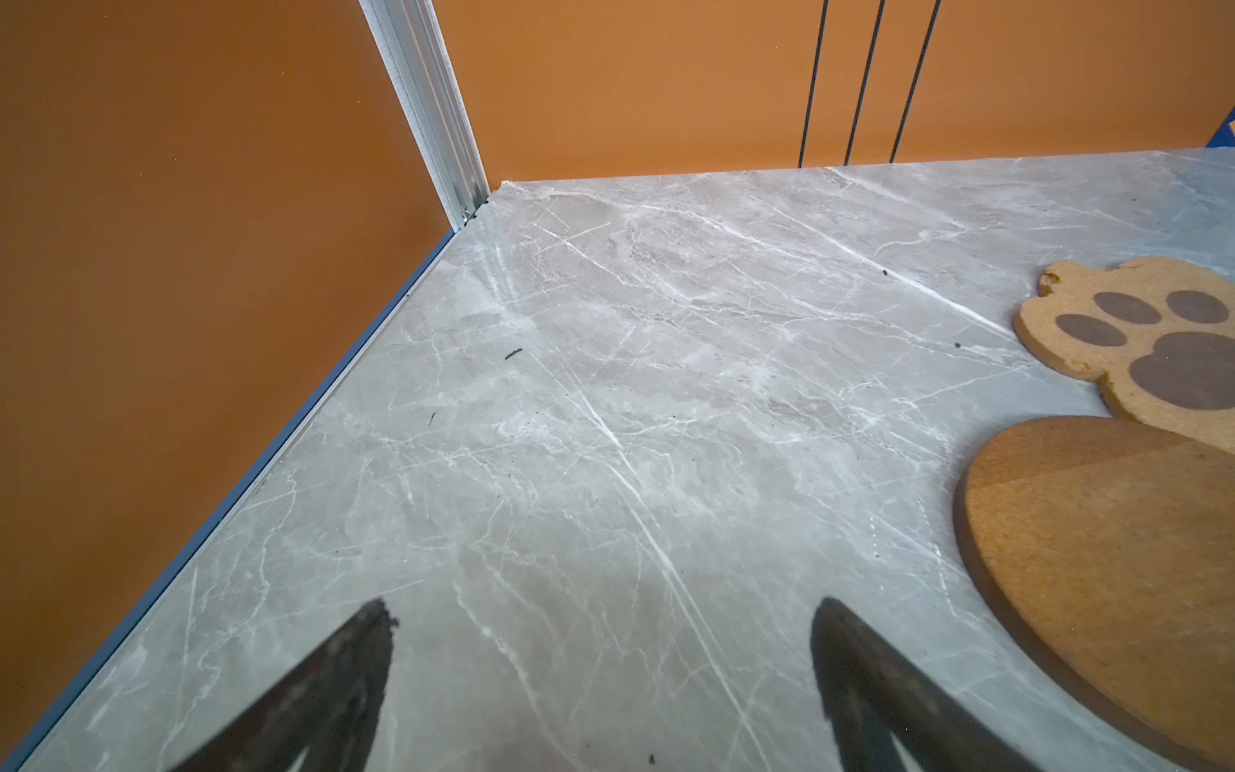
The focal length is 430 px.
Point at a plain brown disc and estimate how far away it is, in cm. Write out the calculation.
Location: (1095, 505)
Opposite edges: (1094, 417), (1094, 712)
Size in pixels = 712 - 417 = 295 px
Real size ≈ 10.3 cm
Depth = focal length * real size / size in pixels = 430 * 10.3 / 295 = 15.0 cm
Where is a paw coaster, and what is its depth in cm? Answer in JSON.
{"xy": [1082, 330], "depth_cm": 20.4}
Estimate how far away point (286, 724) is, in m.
0.065
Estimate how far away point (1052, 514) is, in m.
0.153
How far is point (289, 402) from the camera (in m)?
0.292
